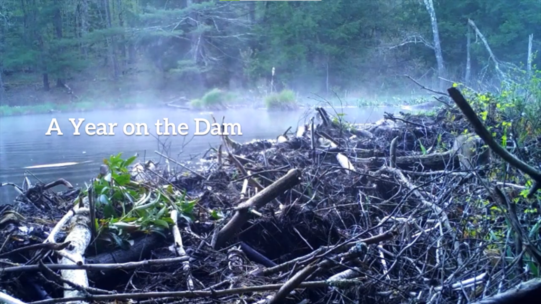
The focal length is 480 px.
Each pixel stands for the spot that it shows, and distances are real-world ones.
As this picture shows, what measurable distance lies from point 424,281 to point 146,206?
1627 mm

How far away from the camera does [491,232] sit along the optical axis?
1957 mm

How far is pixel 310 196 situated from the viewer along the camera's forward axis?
3209 millimetres

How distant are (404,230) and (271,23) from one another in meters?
6.33

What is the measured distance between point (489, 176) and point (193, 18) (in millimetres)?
6136

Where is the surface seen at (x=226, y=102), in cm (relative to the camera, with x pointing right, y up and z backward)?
(-75, 84, -809)

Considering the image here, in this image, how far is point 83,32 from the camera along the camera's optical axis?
23.2 feet

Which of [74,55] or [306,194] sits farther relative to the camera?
[74,55]

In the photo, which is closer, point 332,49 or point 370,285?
point 370,285

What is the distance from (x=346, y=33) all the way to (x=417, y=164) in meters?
4.85

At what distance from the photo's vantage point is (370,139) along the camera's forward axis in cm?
459

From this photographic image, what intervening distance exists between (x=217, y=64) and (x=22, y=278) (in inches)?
241

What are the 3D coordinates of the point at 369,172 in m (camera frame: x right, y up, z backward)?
(0.70, -0.15, -3.40)

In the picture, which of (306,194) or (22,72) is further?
(22,72)

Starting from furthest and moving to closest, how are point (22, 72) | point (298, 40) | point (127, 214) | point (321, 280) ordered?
point (298, 40) > point (22, 72) > point (127, 214) > point (321, 280)

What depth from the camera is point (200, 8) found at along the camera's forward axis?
7.57 metres

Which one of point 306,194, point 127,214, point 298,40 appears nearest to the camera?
point 127,214

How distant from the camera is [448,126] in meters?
4.63

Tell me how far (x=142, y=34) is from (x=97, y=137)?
176cm

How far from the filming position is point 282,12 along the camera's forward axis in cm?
795

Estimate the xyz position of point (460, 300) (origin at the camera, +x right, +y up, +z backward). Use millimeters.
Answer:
(616, -482, -1547)

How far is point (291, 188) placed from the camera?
111 inches

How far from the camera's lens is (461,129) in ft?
14.1
